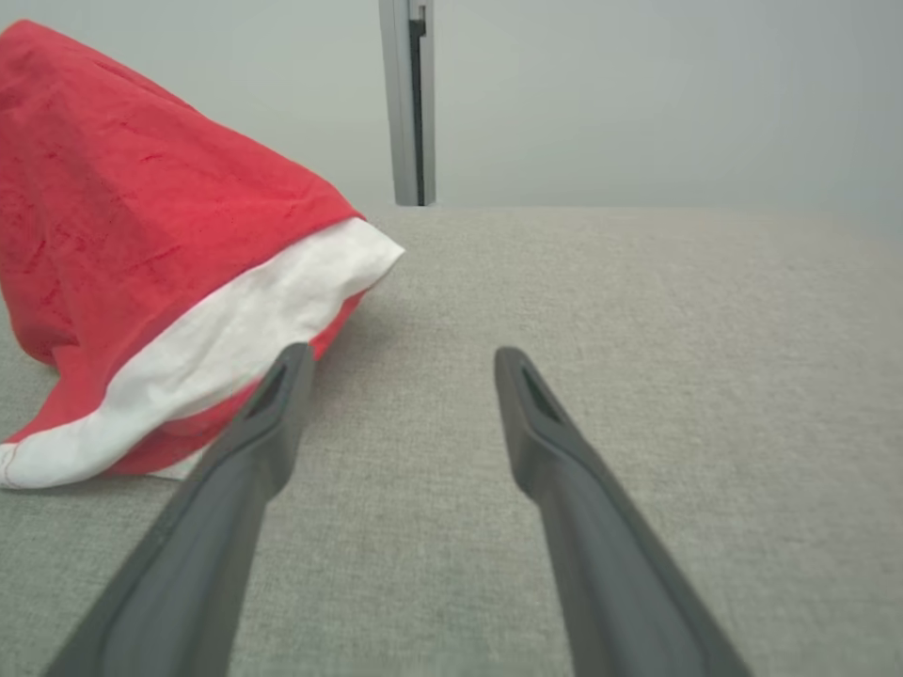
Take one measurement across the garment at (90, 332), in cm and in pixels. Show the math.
True span ≈ 17.3 cm
Opposite edges: (3, 487), (211, 120)
Span in pixels = √((211 − 3)² + (487 − 120)²) = 422 px
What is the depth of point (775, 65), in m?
0.53
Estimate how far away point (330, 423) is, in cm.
20.3
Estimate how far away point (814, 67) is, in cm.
52.6
